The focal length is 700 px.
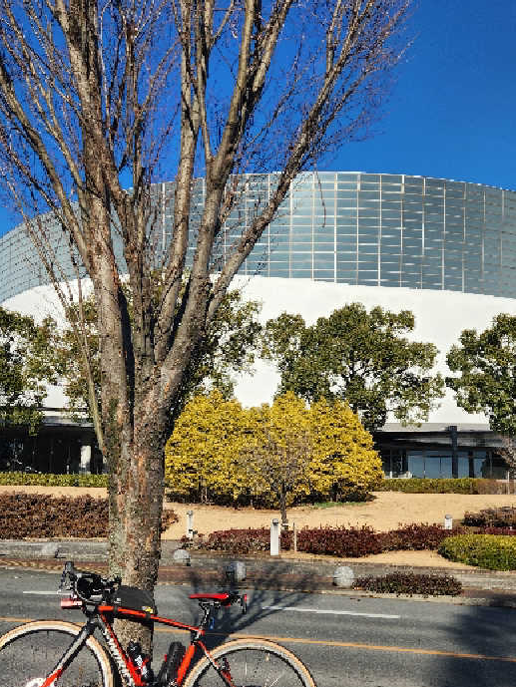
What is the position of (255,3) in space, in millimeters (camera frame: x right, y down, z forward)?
(-16, -2420, 5190)

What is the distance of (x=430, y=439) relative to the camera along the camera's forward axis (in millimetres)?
48928

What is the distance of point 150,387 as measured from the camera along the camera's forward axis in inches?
196

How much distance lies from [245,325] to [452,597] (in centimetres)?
2718

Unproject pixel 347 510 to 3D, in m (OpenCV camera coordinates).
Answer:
(3.54, 6.57, 27.20)

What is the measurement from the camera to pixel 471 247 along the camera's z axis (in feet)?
248

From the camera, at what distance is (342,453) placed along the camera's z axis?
30.2 metres

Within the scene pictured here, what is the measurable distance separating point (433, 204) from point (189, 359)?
2905 inches

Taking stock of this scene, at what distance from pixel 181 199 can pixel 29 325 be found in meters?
33.6

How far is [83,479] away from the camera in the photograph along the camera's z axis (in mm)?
34490

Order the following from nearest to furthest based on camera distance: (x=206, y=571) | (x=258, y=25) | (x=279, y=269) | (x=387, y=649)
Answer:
1. (x=258, y=25)
2. (x=387, y=649)
3. (x=206, y=571)
4. (x=279, y=269)

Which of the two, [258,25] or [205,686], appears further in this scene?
[258,25]

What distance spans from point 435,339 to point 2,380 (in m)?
40.5

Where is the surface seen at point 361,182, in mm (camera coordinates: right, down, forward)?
(10738, -16472, 73261)

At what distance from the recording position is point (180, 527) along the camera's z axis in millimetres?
22922

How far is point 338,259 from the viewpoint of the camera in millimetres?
71470

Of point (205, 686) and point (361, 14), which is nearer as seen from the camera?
point (205, 686)

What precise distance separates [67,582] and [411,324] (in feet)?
120

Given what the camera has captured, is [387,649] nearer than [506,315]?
Yes

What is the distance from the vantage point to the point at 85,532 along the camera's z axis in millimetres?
20550

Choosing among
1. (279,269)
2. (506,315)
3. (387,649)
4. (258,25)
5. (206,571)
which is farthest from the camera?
(279,269)

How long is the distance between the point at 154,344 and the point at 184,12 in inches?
95.8

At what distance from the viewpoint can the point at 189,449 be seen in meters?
29.0
